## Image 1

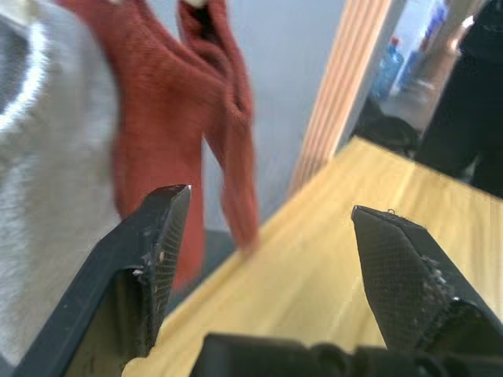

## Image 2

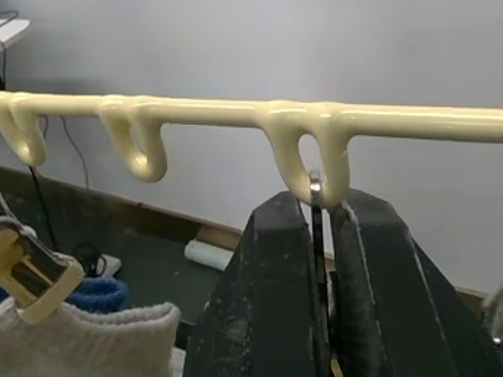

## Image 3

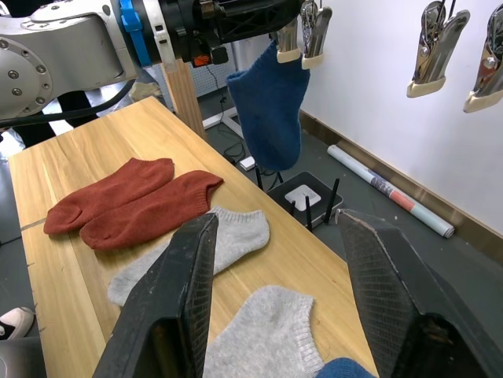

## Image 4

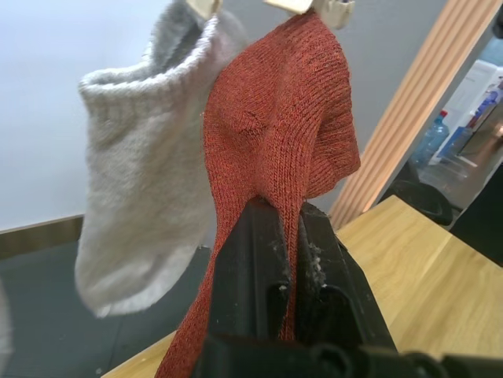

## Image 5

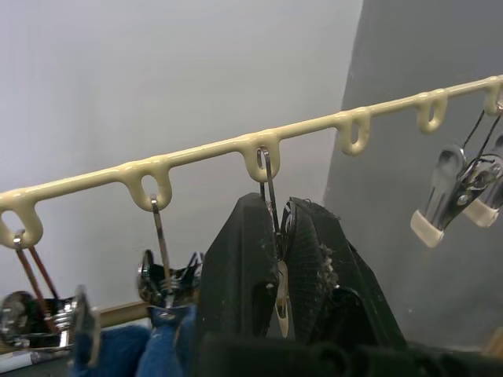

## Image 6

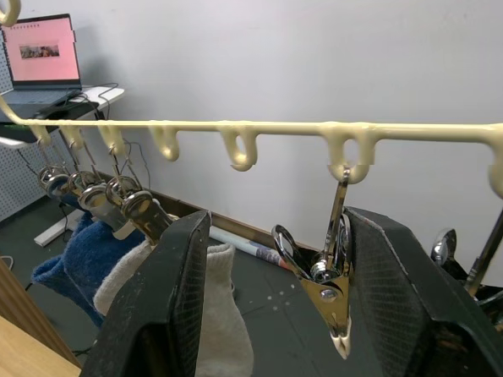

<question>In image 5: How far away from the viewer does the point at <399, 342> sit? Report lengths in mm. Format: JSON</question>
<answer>{"answer_mm": 60}</answer>
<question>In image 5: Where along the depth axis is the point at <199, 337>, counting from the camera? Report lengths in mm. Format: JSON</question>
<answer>{"answer_mm": 60}</answer>
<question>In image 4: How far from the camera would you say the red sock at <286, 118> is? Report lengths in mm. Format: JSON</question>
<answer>{"answer_mm": 88}</answer>
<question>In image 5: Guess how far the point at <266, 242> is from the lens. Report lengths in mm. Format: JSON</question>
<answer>{"answer_mm": 71}</answer>
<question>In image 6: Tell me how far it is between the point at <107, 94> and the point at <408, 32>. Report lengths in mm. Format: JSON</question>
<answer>{"answer_mm": 886}</answer>
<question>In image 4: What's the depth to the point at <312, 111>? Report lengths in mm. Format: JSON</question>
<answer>{"answer_mm": 89}</answer>
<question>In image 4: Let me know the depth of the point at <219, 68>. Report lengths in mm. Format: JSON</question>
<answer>{"answer_mm": 126}</answer>
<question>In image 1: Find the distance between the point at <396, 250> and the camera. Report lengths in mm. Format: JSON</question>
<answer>{"answer_mm": 77}</answer>
